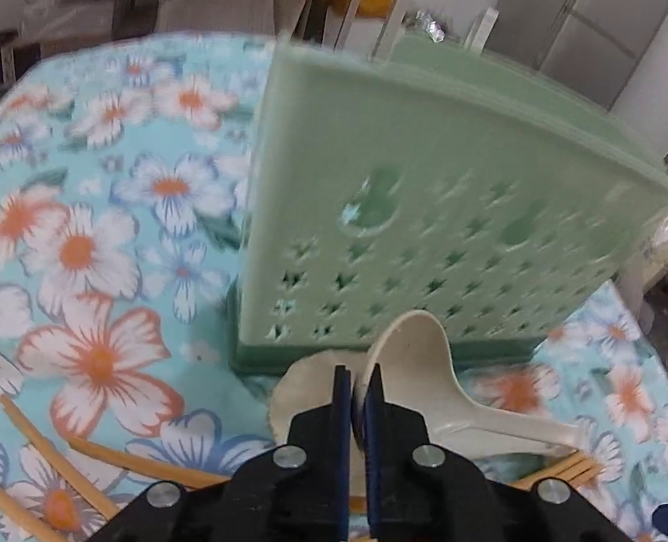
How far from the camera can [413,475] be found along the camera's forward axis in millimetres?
74

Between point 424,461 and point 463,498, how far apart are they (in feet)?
0.04

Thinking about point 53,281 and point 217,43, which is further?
point 217,43

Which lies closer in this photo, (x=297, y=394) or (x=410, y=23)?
(x=297, y=394)

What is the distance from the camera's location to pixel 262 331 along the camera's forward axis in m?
0.16

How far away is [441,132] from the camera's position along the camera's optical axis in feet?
0.32

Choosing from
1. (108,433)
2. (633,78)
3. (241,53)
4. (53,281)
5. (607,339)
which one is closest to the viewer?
(108,433)

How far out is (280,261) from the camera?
0.13m

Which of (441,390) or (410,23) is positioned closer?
(441,390)

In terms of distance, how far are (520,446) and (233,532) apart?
159mm

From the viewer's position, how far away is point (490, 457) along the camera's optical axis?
0.17 m

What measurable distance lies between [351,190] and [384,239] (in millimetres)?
23

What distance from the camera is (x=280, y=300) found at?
144 millimetres

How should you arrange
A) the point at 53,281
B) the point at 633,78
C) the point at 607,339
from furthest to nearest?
the point at 633,78
the point at 607,339
the point at 53,281

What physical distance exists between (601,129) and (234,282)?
0.21 m

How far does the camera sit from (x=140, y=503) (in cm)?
6.1

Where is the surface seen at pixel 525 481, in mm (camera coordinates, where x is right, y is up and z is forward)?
(94, -104, 162)

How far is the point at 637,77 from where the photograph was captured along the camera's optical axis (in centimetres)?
150.0

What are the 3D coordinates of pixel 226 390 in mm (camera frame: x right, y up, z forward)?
(-45, -49, 156)

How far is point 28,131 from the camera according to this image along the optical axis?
0.22 metres

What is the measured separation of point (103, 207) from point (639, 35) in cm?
227.8

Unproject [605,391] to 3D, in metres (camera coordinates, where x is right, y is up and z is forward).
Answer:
(0.186, -0.082, 0.220)

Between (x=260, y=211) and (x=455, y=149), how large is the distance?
0.06 m
